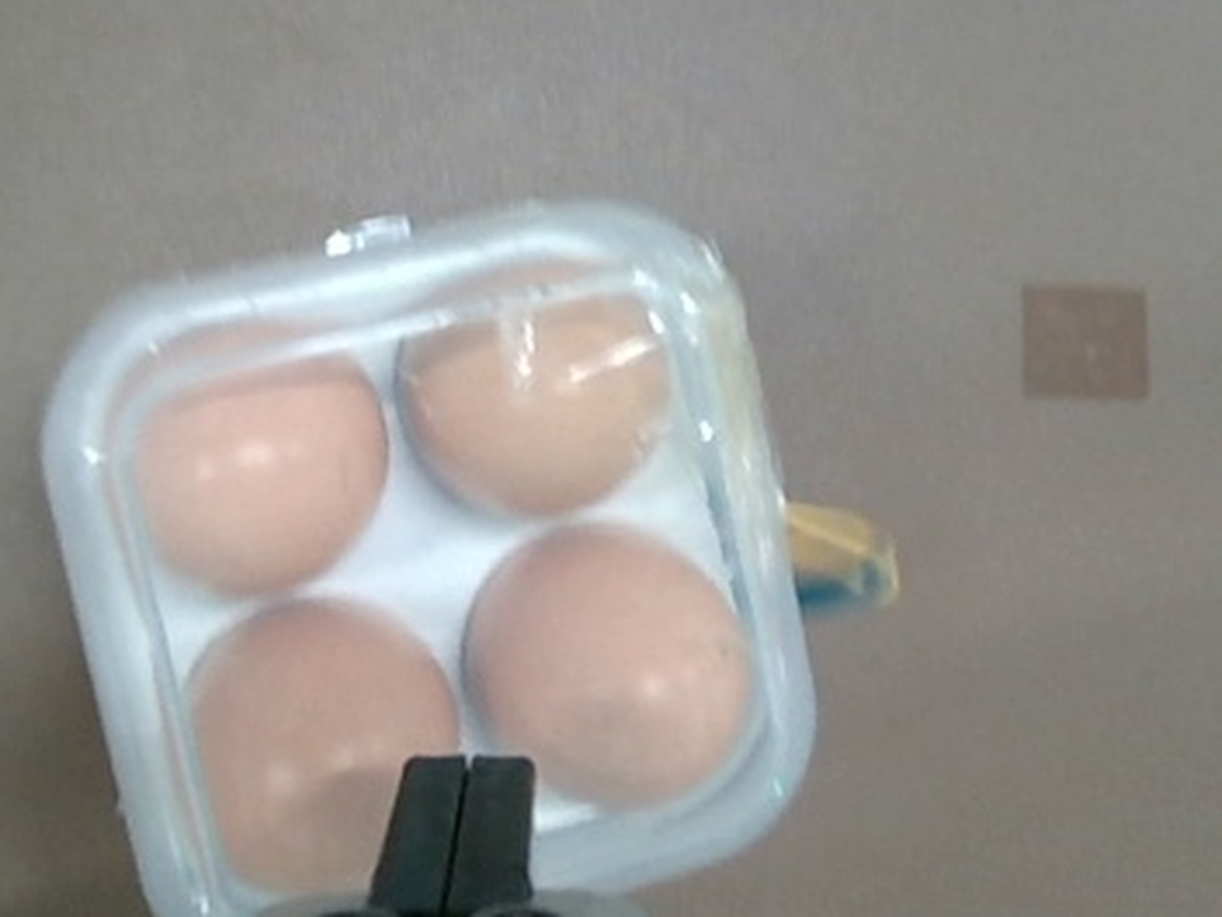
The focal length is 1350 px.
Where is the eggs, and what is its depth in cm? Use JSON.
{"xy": [612, 661], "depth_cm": 19.9}
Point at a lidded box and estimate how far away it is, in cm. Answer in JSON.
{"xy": [435, 578], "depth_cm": 21.1}
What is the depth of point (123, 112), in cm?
23.5
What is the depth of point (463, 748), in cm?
20.5
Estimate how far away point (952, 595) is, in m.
0.266
